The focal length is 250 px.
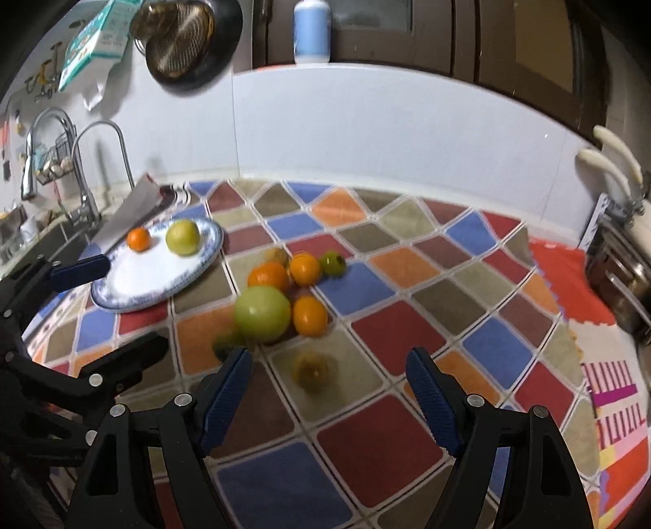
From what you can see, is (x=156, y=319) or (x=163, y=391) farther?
(x=156, y=319)

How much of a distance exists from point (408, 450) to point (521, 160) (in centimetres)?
44.7

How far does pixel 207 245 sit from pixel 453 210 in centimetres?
37.2

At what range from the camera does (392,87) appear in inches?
11.20

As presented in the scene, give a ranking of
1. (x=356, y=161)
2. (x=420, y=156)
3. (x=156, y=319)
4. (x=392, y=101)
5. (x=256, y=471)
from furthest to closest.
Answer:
(x=356, y=161)
(x=420, y=156)
(x=392, y=101)
(x=156, y=319)
(x=256, y=471)

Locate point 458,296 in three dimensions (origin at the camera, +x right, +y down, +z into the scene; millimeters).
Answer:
(148, 19, 260)

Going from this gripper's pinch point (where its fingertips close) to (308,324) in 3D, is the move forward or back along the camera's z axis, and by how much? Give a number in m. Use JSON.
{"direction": "forward", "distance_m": 0.074}

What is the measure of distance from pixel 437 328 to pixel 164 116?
612mm

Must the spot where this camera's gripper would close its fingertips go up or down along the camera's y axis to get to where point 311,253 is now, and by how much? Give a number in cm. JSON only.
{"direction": "up", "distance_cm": 7.0}

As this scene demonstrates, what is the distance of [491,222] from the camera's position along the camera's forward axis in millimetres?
347

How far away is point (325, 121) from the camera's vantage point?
13.48 inches

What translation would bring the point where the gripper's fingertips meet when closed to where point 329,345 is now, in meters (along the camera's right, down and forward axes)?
(-0.001, 0.020, 0.083)

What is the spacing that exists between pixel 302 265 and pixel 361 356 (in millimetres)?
108

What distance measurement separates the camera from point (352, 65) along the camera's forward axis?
0.899 feet

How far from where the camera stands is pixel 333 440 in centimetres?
14.9

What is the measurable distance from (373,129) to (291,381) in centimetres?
36.3

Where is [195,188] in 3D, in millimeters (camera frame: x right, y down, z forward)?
(-268, -184, 427)

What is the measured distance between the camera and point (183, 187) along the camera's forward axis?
0.428 metres

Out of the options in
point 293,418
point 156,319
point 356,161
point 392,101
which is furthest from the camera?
point 356,161

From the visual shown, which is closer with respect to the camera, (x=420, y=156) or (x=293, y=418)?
(x=293, y=418)

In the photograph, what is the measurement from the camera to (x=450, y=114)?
288 mm

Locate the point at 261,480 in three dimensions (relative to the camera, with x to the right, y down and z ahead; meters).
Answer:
(-0.045, 0.132, 0.122)

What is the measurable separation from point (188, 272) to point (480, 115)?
1.545ft

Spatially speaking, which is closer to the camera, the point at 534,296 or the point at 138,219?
the point at 534,296

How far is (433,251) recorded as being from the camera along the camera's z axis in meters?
0.326

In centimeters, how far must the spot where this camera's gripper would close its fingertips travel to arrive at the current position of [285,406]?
7.6

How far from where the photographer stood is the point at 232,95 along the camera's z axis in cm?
32.6
